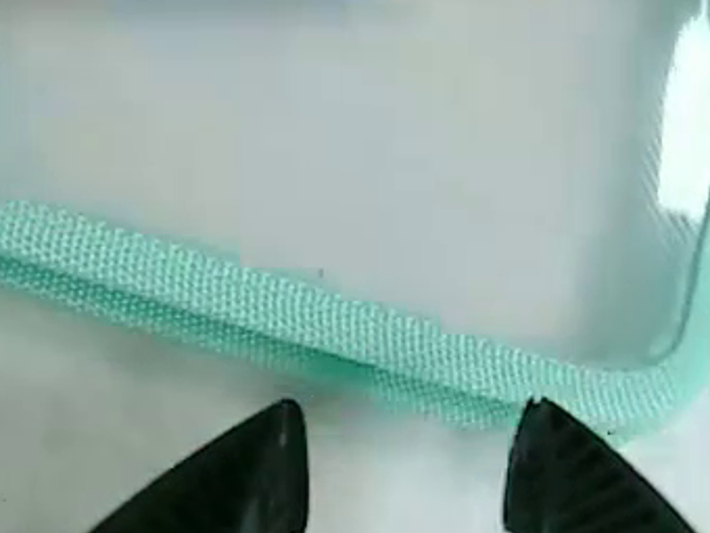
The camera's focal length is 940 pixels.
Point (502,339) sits 19.6 cm from the camera.
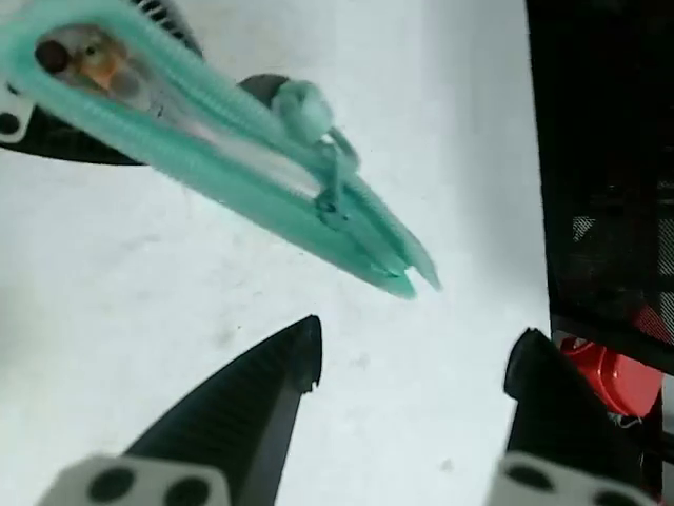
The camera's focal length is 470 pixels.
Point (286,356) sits 11.8 cm from the camera.
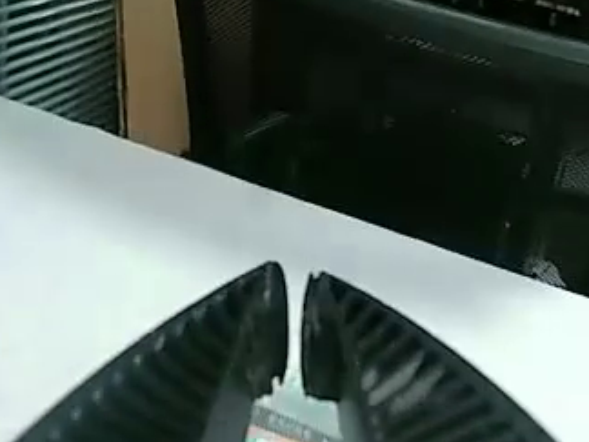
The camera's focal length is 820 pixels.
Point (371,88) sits 69.6 cm from the camera.
